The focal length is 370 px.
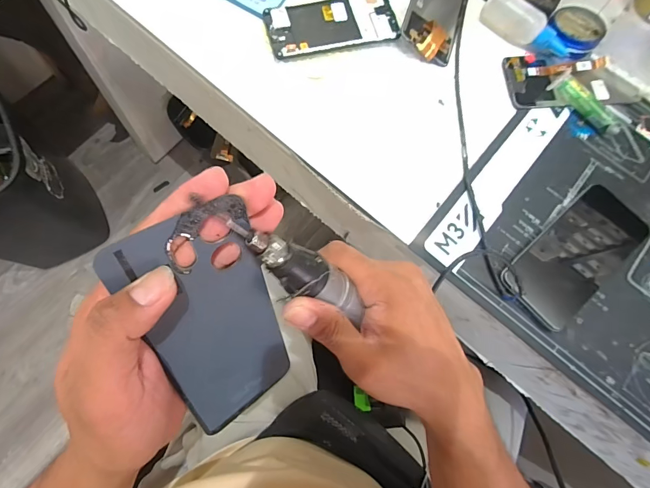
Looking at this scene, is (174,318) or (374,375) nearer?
(174,318)

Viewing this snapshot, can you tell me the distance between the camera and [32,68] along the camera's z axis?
1.129 m

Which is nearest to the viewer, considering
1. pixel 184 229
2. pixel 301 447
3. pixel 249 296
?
pixel 184 229

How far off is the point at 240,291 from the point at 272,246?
0.122 ft

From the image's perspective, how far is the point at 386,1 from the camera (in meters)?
0.460

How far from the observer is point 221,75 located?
1.309 feet

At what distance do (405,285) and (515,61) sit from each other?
14.67 inches

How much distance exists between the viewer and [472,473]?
0.270 m

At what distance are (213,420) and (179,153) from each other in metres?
1.101

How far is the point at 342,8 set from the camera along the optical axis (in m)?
0.449

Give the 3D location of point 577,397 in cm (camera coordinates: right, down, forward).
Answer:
(25.1, 15.5, 40.8)

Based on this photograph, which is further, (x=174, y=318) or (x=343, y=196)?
(x=343, y=196)

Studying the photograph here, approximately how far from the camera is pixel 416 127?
43.9 centimetres

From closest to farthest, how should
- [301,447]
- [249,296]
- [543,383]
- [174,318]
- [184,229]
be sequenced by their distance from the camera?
1. [184,229]
2. [174,318]
3. [249,296]
4. [301,447]
5. [543,383]

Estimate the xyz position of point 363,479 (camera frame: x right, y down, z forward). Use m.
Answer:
(0.036, 0.233, 0.375)

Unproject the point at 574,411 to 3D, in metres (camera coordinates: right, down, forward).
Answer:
(0.268, 0.183, 0.441)

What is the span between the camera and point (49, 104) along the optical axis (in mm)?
1126

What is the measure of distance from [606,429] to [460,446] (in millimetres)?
262

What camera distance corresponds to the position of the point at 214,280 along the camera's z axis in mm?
196

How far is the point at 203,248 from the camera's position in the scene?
7.13 inches

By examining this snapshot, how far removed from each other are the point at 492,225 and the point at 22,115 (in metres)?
1.377

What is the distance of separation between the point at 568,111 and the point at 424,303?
360 mm

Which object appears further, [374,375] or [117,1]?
[117,1]
